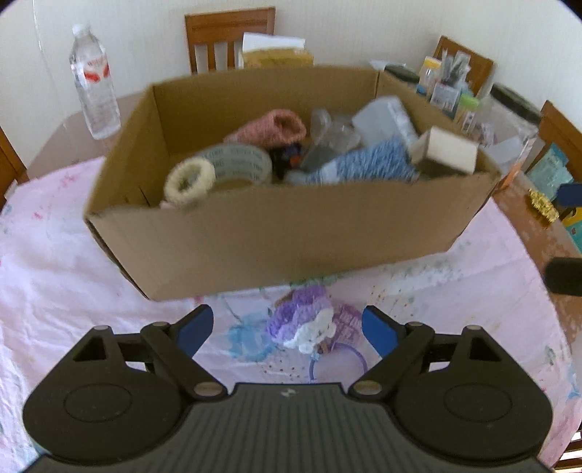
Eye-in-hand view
Give the 3D distance separating pixel (100, 78) and pixel (150, 314).
about 15.2 inches
How much is the distance from pixel (323, 417) to pixel (204, 199)?
about 4.1 inches
please estimate depth for pixel (150, 314)
about 7.6 inches
Give me the range from the camera to pixel (352, 365).
about 7.1 inches
What is the direct line distance between pixel (352, 365) and pixel (409, 252)?
about 4.3 inches
Depth reading at pixel (100, 78)?
about 11.6 inches
